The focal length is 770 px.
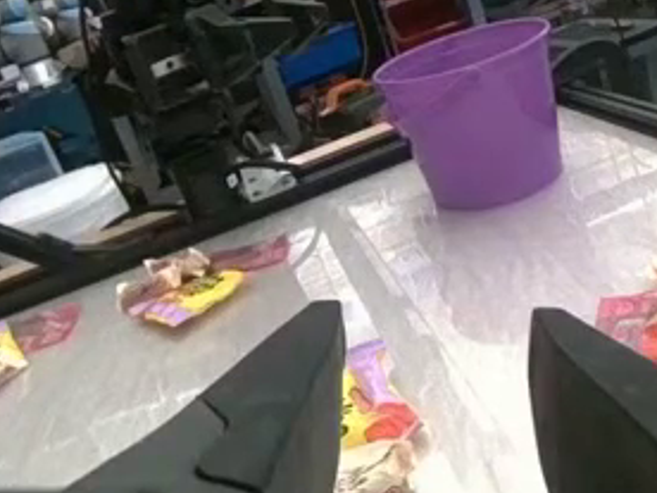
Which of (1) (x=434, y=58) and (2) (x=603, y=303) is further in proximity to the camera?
(1) (x=434, y=58)

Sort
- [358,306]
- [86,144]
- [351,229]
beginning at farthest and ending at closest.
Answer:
[86,144], [351,229], [358,306]

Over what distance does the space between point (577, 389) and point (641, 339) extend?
0.314 metres

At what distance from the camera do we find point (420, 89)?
1.833ft

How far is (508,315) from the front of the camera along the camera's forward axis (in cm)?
45.2

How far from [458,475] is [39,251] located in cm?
52.1

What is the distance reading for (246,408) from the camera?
74 millimetres

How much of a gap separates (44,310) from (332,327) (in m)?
0.691

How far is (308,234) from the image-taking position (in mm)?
687

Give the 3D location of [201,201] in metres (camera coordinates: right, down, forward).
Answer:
(-0.124, -0.045, 0.768)

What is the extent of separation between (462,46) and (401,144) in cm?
14.7

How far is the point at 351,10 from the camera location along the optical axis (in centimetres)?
439.3

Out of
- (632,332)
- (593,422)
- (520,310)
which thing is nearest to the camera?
(593,422)

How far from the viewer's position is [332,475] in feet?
0.309

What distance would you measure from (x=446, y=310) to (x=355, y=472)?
6.39 inches

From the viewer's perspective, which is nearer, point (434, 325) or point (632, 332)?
point (632, 332)

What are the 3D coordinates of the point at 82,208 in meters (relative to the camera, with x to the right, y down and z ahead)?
(-0.741, -0.118, 2.378)

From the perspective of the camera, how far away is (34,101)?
266.1 centimetres

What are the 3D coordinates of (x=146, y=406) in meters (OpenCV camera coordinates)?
(-0.114, 0.100, 0.503)

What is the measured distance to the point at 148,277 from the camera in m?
0.711

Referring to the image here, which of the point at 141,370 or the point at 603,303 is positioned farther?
the point at 141,370

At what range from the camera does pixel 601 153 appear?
0.624m

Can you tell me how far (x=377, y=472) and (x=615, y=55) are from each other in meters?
0.604
